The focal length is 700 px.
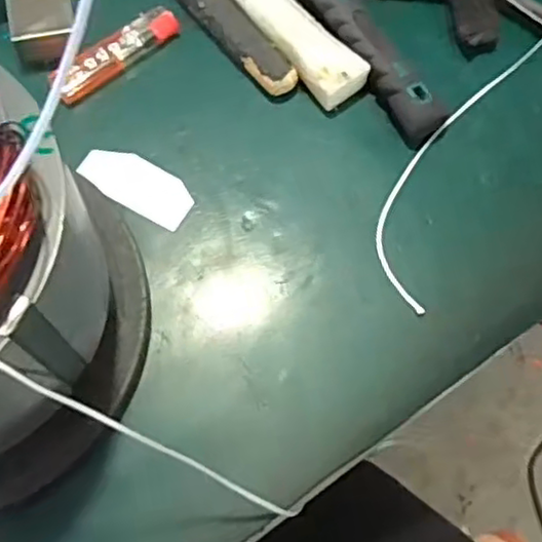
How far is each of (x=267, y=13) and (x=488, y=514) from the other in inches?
32.67

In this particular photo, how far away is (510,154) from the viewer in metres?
0.420

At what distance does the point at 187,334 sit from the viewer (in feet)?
1.224

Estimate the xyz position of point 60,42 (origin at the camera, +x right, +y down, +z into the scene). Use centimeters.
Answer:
(-12.9, -14.0, 41.9)

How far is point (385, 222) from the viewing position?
399mm

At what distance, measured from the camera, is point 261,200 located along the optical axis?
0.403 metres

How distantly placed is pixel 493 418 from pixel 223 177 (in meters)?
0.768

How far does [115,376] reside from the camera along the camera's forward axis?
35.5 centimetres

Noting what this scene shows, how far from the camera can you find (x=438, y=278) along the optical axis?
0.392 meters

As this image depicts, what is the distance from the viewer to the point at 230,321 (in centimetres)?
37.8

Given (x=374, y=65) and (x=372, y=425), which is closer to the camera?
(x=372, y=425)

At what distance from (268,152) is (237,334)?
0.367ft

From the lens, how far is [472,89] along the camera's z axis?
0.434m

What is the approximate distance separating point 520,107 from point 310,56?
0.438ft

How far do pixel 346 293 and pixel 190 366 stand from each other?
0.094 meters

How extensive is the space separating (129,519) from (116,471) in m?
0.024

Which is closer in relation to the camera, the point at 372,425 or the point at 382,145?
the point at 372,425

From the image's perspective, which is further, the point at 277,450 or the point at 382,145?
the point at 382,145

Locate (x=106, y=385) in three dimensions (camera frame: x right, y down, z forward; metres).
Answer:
(-0.083, 0.057, 0.354)

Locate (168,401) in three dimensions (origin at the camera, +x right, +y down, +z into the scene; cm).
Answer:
(-5.2, 6.6, 35.8)

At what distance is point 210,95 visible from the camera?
426 mm
